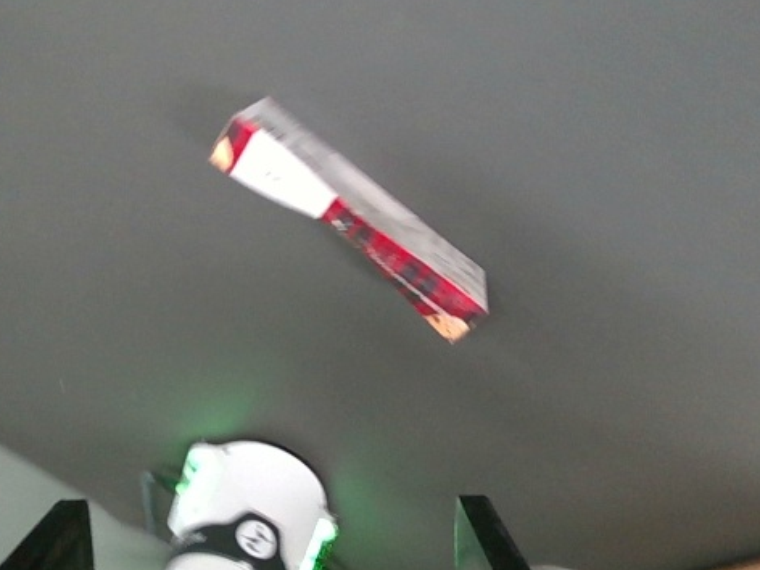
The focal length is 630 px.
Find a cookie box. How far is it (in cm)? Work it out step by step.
Location: (348, 219)
Edges: (229, 122), (486, 315)
Size in the image = √((486 − 229)² + (315 − 122)²) = 321 px
Real size ≈ 23.8 cm
Depth = focal length × real size / size in the image = 630 × 23.8 / 321 = 46.7 cm
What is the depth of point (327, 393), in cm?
64.4
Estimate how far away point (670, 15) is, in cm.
42.1
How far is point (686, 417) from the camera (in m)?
0.564
